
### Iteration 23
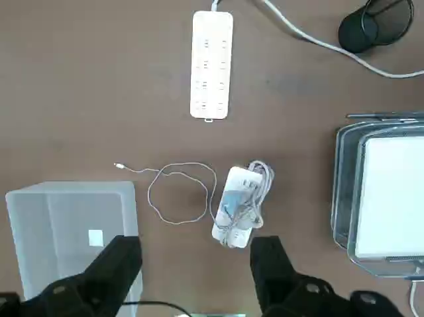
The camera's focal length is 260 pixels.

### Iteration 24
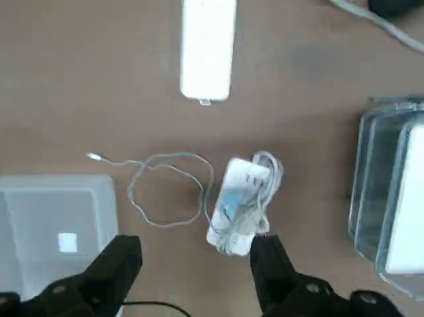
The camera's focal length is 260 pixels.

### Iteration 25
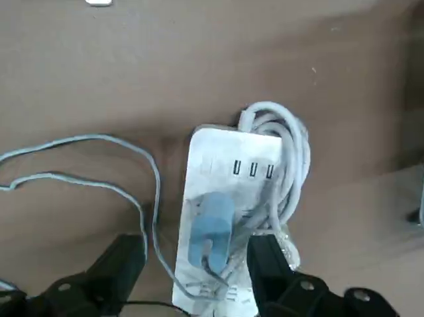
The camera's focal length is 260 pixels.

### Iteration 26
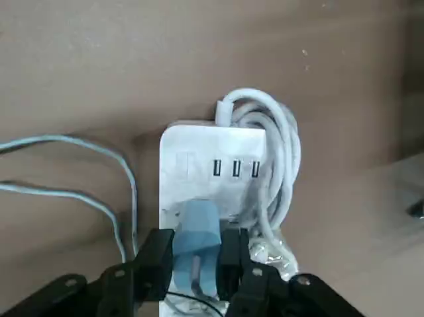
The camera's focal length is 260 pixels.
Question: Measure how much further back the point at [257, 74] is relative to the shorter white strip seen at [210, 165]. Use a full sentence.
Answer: Depth-wise, the point at [257, 74] exceeds the shorter white strip seen at [210, 165] by 3.0 centimetres.

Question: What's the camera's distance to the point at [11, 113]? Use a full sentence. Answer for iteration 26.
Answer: The distance from the camera to the point at [11, 113] comes out to 16.6 centimetres.

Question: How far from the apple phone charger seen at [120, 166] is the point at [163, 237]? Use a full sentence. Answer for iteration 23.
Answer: The distance of the point at [163, 237] from the apple phone charger seen at [120, 166] is about 20.5 centimetres.

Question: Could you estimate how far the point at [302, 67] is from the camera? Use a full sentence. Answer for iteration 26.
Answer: Along the camera's viewing axis, the point at [302, 67] is 21.7 centimetres out.

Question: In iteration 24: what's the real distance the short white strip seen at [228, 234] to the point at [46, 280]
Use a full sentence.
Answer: Measured in 3D, the distance from the short white strip seen at [228, 234] to the point at [46, 280] is 42.3 centimetres.

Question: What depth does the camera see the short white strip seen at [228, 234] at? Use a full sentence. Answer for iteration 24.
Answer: Relative to the camera, the short white strip seen at [228, 234] sits at a depth of 48.0 centimetres.

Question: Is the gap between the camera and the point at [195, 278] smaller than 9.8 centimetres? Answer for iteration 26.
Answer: no

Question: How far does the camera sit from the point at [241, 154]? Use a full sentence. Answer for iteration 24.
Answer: Measured from the camera, the point at [241, 154] is 49.4 centimetres away.

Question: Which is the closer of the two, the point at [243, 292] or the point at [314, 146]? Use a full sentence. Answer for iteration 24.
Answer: Comparing the point at [243, 292] with the point at [314, 146], the nearer to the camera is the point at [314, 146].

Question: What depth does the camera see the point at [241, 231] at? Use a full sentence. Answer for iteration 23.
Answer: Along the camera's viewing axis, the point at [241, 231] is 58.3 centimetres out.

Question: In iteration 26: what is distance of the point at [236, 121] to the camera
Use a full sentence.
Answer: Relative to the camera, the point at [236, 121] sits at a depth of 18.8 centimetres.

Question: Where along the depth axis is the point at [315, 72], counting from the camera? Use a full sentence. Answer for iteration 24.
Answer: The estimated depth of the point at [315, 72] from the camera is 45.8 centimetres.

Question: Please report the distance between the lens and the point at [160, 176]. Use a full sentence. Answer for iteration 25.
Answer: Looking through the camera, the point at [160, 176] is about 23.0 centimetres away.

